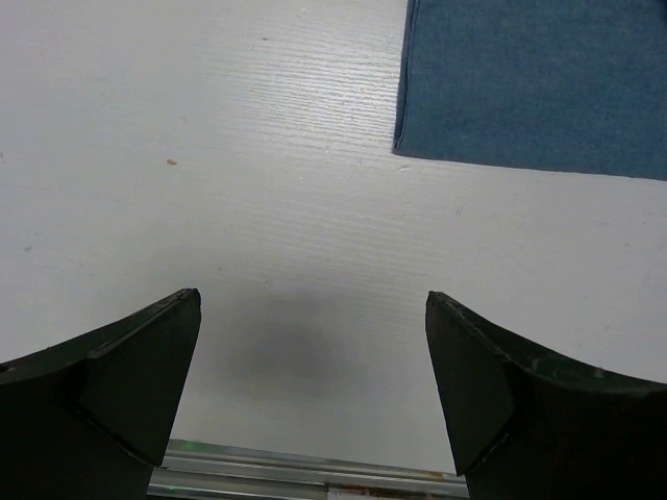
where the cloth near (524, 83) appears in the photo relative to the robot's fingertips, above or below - above
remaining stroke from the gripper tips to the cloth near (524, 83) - 17.4 centimeters
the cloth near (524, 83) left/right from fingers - 13.5 centimeters to the right
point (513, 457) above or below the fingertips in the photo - below
